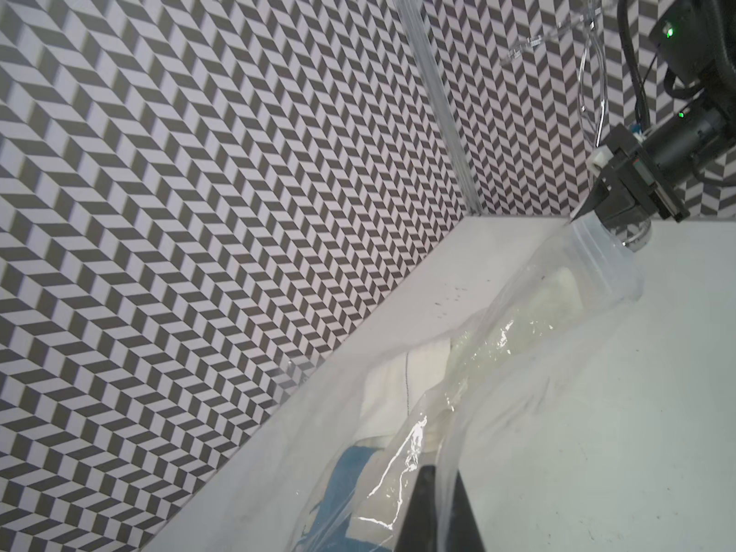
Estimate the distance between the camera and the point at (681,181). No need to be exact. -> 26 cm.
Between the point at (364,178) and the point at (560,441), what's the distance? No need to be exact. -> 58 cm.
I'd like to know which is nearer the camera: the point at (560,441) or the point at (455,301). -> The point at (560,441).
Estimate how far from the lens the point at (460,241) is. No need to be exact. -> 73 cm.
